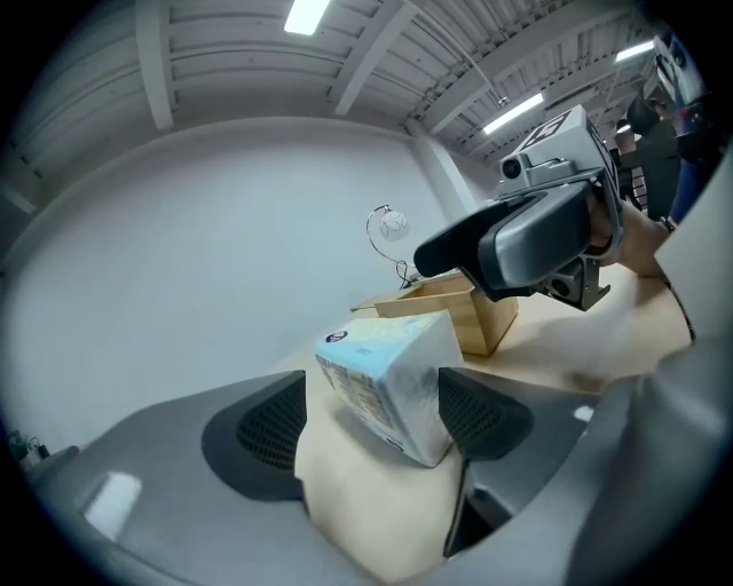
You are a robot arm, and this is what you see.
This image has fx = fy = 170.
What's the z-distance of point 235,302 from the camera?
Approximately 923 millimetres.
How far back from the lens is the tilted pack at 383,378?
Depth: 86 millimetres.
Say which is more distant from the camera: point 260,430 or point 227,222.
Point 227,222 lies farther out.
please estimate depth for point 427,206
Estimated at 2102 millimetres.
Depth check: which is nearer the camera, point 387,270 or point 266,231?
Point 266,231 is closest.
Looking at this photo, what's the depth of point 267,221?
Depth: 1075 millimetres.
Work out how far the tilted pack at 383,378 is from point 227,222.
I get 1364 millimetres.
